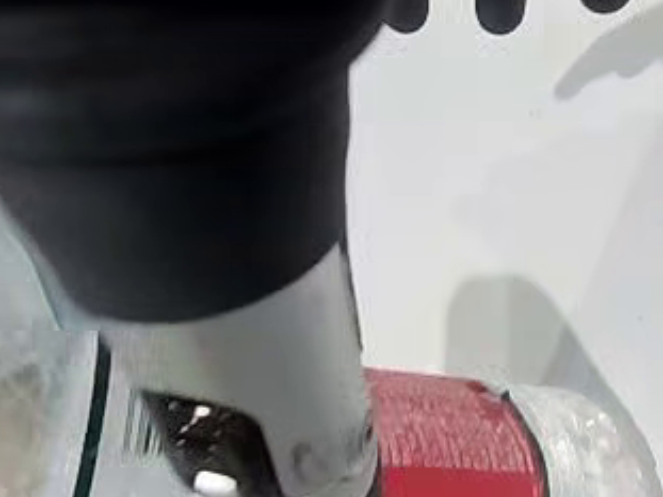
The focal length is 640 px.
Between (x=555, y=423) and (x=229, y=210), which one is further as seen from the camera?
(x=555, y=423)

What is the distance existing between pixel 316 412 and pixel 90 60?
47 millimetres

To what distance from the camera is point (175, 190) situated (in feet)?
0.187

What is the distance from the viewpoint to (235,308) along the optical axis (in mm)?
67

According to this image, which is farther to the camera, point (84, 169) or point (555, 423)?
point (555, 423)

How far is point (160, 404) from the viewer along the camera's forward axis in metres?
0.076

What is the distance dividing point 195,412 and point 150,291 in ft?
0.053

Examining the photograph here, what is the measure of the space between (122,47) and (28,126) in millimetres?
11

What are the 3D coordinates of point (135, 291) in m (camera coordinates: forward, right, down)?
(0.066, -0.019, 0.004)

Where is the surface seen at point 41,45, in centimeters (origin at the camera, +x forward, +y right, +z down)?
(4.9, -2.1, -1.5)

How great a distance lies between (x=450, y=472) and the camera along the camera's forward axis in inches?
5.48

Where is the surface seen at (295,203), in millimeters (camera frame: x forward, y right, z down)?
(64, -3, -4)

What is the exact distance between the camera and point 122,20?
0.047 m

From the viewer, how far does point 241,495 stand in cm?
7.8

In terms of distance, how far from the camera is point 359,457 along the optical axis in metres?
0.087

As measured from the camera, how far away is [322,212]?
2.72 inches

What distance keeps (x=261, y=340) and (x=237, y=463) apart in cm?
1.5

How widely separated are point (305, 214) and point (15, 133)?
26 mm

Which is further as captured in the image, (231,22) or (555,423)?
(555,423)

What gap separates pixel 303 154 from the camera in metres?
0.061

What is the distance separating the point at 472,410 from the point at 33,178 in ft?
0.395
